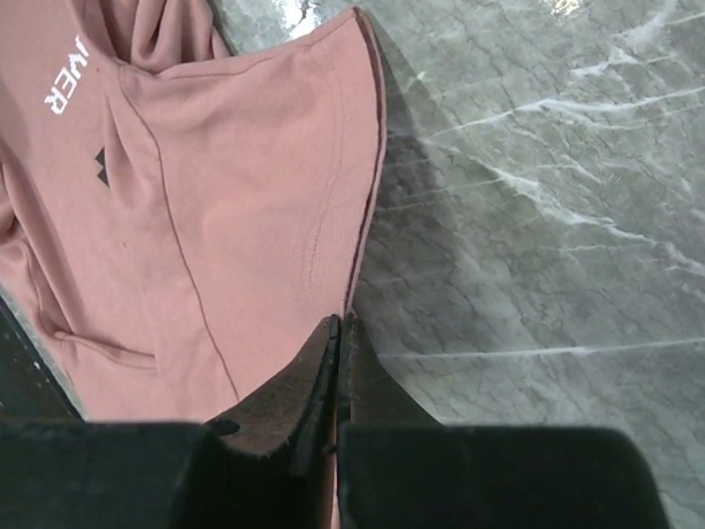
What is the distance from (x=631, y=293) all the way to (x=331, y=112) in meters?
0.147

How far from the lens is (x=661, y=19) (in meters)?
0.185

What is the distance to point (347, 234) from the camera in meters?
0.225

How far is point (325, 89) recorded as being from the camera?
0.228 meters

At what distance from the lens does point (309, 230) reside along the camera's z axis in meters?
0.243

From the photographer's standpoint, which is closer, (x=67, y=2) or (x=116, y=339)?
(x=67, y=2)

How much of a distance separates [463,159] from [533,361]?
0.319 ft

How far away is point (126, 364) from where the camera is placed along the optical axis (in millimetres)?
333

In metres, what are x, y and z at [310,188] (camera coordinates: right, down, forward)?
(-0.019, -0.034, 0.239)

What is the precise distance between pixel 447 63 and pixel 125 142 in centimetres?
16.7

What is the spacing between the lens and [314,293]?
247 mm

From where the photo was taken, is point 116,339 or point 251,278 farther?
point 116,339

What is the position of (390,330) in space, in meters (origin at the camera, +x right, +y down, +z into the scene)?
(0.019, 0.033, 0.264)

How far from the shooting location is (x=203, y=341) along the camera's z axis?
0.968ft

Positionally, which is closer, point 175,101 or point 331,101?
point 331,101

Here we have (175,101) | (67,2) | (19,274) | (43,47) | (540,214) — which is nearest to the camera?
(540,214)

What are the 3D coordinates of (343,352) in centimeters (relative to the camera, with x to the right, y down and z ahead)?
(-0.2, 1.9, 11.5)

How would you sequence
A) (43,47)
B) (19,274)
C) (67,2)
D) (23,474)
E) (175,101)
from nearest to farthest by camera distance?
1. (23,474)
2. (175,101)
3. (67,2)
4. (43,47)
5. (19,274)

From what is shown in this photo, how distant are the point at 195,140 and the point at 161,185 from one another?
34mm

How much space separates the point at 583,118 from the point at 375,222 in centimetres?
9.9

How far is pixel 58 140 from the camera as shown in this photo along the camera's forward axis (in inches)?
12.38

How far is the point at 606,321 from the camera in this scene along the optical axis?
222mm

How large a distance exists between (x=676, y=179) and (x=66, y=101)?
31.2 cm
